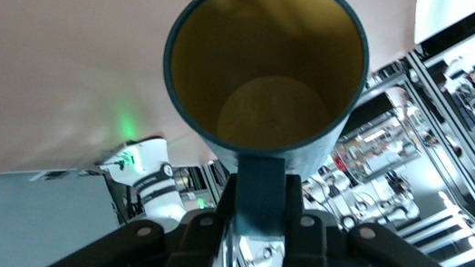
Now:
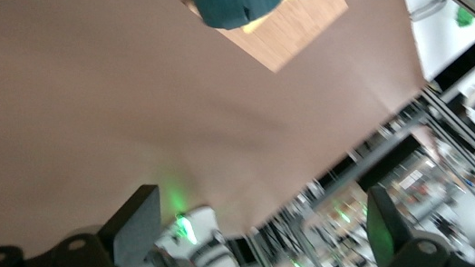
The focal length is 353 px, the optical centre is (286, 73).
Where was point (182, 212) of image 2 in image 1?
[132, 141]
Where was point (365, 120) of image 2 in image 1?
hidden
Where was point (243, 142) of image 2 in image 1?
hidden
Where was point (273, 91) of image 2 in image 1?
hidden
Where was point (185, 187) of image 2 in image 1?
[134, 115]
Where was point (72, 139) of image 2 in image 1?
out of view
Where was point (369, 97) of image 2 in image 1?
hidden
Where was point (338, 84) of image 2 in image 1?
hidden
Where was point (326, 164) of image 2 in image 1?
hidden
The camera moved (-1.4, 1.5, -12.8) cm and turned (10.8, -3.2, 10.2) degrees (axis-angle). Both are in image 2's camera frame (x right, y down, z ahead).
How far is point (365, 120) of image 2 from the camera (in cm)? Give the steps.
In image 1: hidden, so can't triangulate
Depth by eye ≈ 159.5 cm
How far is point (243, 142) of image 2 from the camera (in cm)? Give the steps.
In image 1: hidden, so can't triangulate
Depth by eye ≈ 106.1 cm
